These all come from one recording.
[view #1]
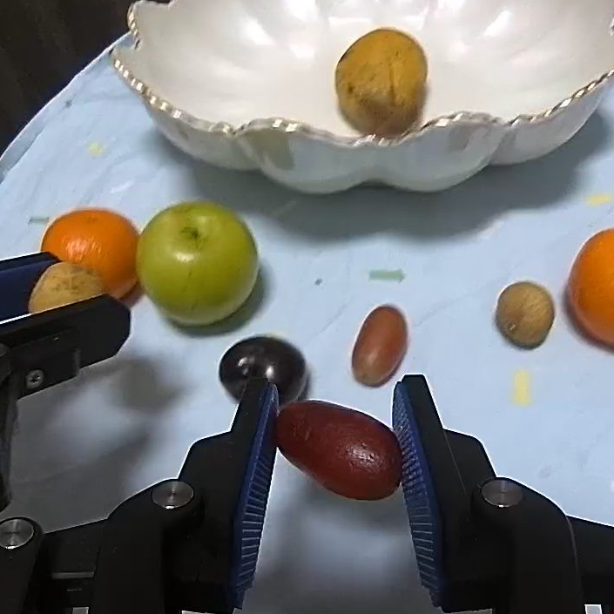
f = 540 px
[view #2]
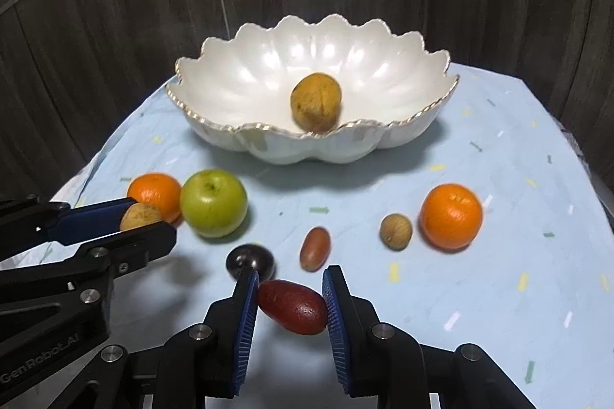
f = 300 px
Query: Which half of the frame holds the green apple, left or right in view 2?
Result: Left.
